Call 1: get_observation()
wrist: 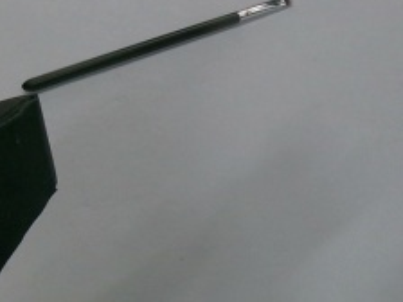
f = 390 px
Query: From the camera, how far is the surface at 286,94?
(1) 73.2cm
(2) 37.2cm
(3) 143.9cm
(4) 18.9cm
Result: 4
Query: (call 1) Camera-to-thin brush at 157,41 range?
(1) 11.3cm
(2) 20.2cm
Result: 2
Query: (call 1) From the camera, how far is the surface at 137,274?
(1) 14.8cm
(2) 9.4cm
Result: 1
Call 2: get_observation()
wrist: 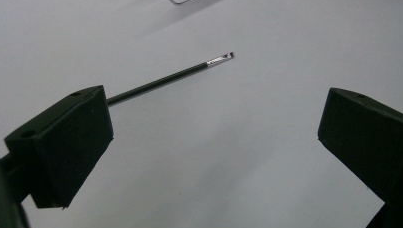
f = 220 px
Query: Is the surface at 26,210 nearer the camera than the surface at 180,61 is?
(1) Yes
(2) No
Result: 1
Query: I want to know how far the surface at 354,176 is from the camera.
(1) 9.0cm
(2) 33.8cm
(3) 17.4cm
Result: 3
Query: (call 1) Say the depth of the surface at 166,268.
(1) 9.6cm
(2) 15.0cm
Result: 2
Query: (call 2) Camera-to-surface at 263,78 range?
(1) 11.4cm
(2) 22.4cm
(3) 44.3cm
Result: 2
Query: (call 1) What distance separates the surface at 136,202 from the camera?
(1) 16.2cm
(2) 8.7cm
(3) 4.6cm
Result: 1
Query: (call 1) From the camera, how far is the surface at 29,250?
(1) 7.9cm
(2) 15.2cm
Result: 2
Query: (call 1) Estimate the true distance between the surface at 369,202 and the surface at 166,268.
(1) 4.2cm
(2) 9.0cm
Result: 2
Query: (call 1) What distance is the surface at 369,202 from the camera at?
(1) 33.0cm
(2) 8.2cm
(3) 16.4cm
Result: 3
